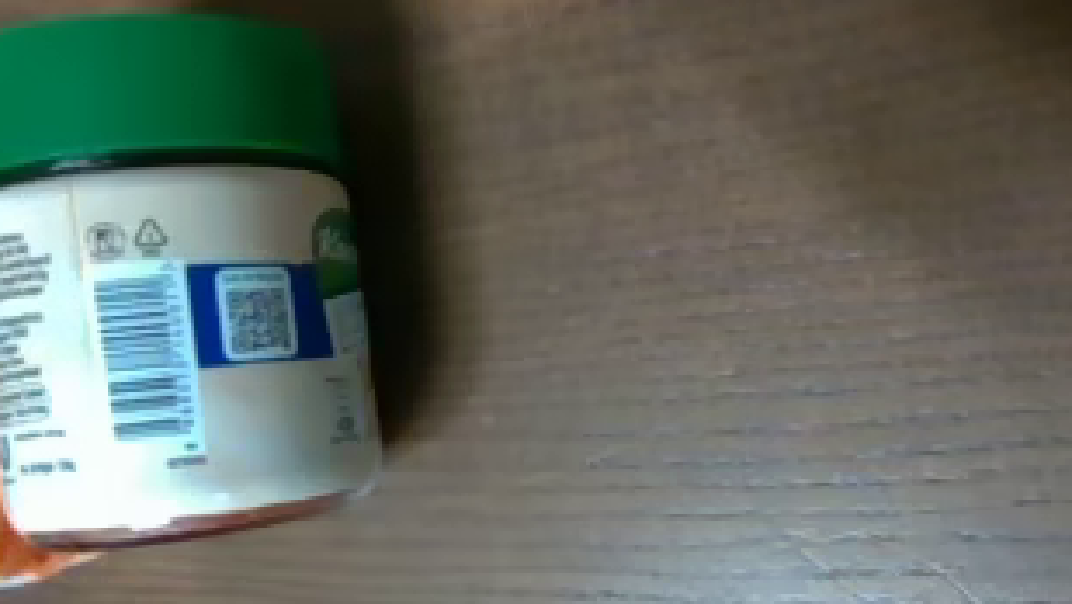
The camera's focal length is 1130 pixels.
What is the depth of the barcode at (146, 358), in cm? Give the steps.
True size ≈ 2.6 cm
Opposite edges: (137, 275), (155, 437)
Apparent size = √((155 − 137)² + (437 − 275)²) = 163 px
Depth = focal length × true size / apparent size = 1130 × 2.6 / 163 = 18.0 cm
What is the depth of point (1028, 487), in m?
0.19
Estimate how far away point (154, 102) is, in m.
0.18
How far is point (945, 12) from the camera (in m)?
0.19
